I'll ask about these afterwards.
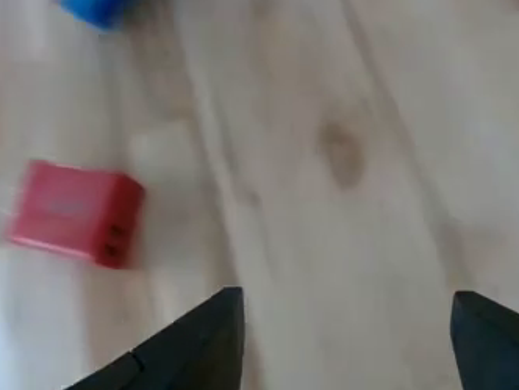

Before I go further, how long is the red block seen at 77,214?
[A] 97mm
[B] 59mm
B
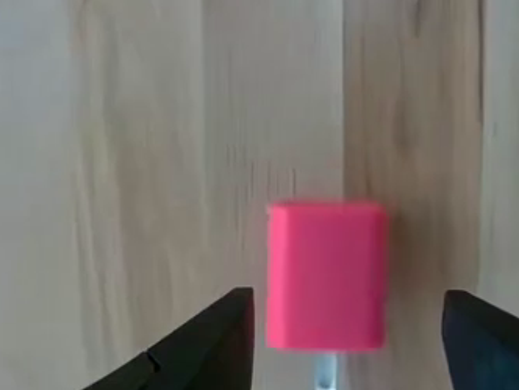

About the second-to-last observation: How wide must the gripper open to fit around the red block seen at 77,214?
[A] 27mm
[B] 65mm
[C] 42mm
C
